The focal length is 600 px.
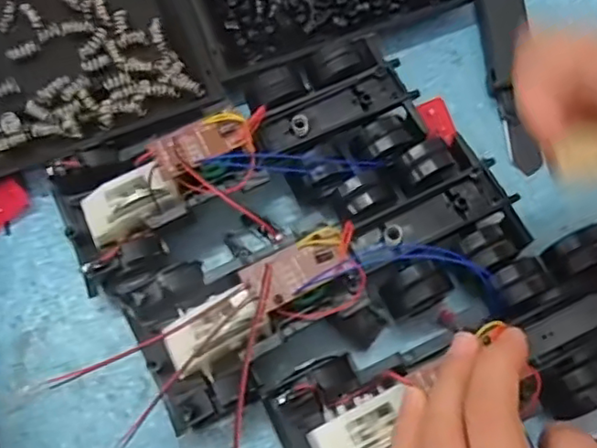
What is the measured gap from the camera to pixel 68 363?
308 millimetres

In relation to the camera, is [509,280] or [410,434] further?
[509,280]

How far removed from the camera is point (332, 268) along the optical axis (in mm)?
260

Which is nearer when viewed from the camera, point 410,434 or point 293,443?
point 410,434

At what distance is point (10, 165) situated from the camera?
0.34 meters

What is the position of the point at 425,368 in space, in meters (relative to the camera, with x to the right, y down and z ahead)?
(0.052, 0.059, 0.245)

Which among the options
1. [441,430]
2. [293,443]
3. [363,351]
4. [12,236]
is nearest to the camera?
[441,430]

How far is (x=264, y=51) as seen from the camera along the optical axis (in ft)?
1.16

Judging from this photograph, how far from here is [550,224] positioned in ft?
1.06

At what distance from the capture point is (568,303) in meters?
0.28

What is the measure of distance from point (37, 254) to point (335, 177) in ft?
0.55

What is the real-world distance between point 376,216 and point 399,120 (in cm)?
5.3

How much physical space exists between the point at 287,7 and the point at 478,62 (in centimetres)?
11.8

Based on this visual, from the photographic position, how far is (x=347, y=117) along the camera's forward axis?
32.0 cm

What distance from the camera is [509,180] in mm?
331

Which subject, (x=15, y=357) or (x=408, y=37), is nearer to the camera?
(x=15, y=357)

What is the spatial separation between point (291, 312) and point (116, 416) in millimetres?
108

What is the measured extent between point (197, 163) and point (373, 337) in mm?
122

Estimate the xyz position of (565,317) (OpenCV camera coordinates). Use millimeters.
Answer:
(122, 43, 276)

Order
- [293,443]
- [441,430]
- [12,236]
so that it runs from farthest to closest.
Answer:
[12,236]
[293,443]
[441,430]

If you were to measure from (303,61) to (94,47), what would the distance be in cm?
12.9

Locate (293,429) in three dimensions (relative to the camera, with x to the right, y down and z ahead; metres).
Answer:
(-0.002, 0.093, 0.272)

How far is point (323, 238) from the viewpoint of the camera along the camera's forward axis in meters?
0.27
